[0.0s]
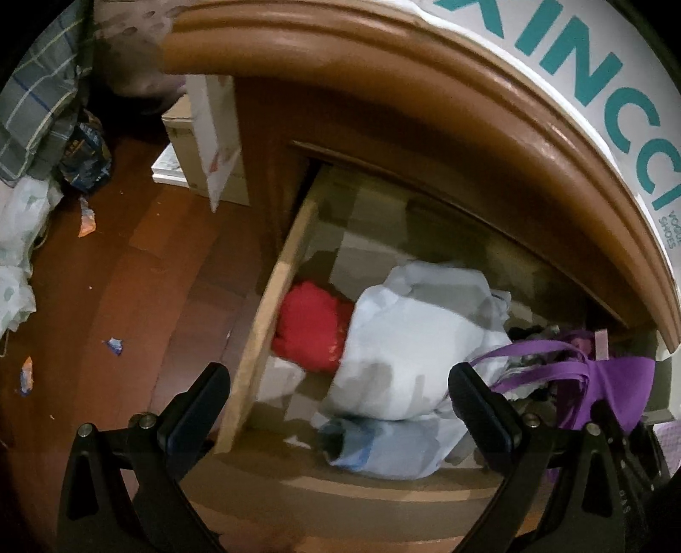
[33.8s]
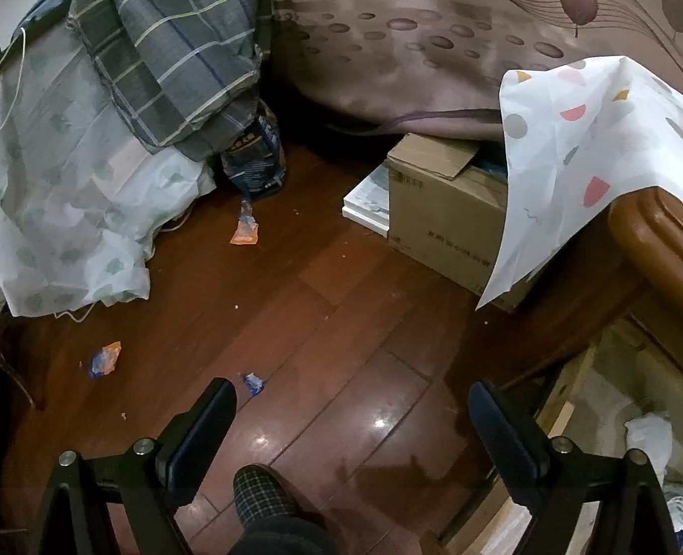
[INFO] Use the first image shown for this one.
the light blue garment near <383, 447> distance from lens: 155 mm
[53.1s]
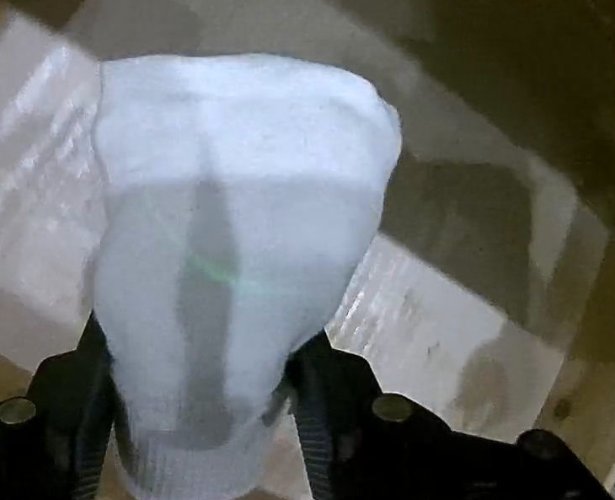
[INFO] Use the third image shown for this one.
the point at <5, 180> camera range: 197 mm
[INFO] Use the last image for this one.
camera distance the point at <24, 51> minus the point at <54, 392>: 115 mm
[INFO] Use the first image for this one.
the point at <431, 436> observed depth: 167 mm
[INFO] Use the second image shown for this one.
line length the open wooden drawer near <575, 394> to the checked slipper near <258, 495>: 436 mm
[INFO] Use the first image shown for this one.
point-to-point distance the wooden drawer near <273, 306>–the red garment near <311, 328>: 36 mm
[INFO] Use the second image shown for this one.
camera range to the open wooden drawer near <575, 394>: 166 mm
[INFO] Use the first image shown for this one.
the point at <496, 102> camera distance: 56 mm
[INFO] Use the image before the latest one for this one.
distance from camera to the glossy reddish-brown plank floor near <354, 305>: 588 mm
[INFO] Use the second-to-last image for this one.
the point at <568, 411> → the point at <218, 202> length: 866 mm
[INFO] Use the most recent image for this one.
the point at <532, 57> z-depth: 275 mm
